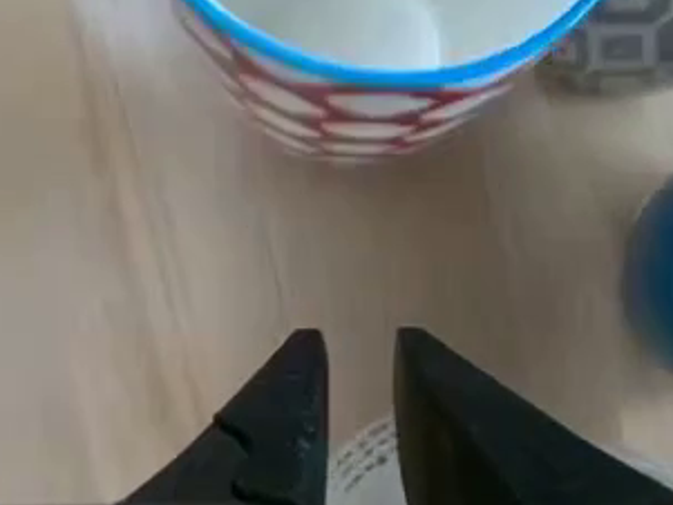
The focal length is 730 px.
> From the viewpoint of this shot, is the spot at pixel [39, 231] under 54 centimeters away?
yes
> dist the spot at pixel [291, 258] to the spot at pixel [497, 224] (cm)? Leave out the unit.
6.1
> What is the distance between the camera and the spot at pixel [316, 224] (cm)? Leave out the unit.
21.2
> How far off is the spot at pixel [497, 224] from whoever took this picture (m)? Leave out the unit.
0.216
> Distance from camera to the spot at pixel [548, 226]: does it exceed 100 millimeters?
yes
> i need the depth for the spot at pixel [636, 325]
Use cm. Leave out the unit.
21.3
